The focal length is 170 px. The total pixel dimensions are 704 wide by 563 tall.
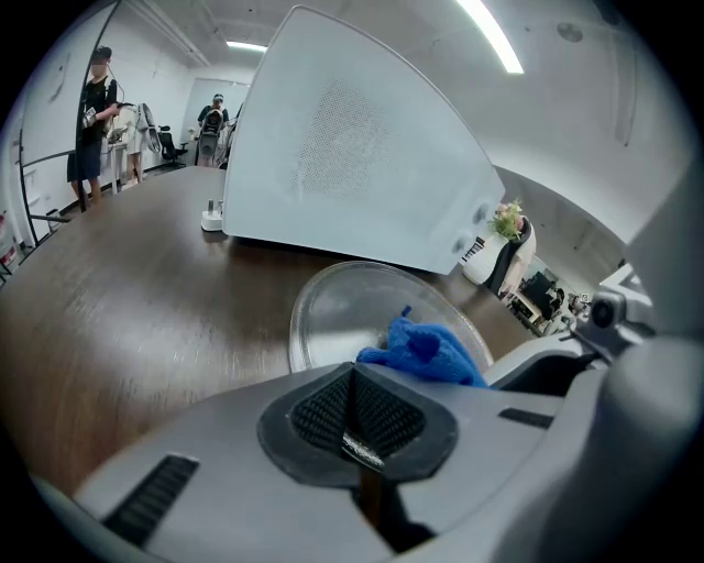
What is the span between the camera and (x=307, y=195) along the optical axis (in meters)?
0.16

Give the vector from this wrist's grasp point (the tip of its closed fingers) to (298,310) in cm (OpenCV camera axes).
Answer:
(-5.4, -2.7, 3.2)

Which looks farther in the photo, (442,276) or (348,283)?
(442,276)

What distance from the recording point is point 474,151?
0.17 meters

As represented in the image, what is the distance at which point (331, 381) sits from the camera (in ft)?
0.28

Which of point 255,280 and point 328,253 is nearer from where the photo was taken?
point 255,280

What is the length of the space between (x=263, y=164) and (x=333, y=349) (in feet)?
0.59

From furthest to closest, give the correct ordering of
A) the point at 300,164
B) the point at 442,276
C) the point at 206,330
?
the point at 442,276 → the point at 300,164 → the point at 206,330

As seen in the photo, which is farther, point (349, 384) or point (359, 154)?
point (359, 154)

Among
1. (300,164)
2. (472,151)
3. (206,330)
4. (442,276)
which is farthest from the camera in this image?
(442,276)

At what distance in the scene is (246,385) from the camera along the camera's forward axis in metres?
0.09

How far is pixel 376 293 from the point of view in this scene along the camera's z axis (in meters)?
0.20

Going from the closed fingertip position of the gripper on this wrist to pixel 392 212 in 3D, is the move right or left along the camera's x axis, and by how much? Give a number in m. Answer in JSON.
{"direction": "right", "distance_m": 0.047}

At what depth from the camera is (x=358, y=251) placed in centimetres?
23.7

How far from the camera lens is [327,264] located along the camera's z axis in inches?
8.86

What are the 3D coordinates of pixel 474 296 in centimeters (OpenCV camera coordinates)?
(37.7, 4.6, 43.8)

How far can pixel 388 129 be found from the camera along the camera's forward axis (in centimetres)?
13.5

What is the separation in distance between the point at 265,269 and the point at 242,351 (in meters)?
0.10

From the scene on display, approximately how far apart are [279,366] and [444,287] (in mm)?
388

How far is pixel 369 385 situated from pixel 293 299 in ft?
0.35

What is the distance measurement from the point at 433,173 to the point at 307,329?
9.55 inches

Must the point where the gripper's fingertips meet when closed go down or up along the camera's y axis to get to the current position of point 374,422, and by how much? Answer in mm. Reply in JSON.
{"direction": "down", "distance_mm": 30}

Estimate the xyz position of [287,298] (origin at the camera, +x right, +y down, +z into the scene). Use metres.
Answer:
(-0.062, 0.017, 0.155)

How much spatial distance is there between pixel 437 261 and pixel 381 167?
9.26 inches

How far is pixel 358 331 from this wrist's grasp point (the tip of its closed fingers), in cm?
4.3

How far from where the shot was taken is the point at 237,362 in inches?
3.71

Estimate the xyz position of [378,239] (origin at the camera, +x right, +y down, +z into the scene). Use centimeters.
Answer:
(4.1, -6.1, 23.5)
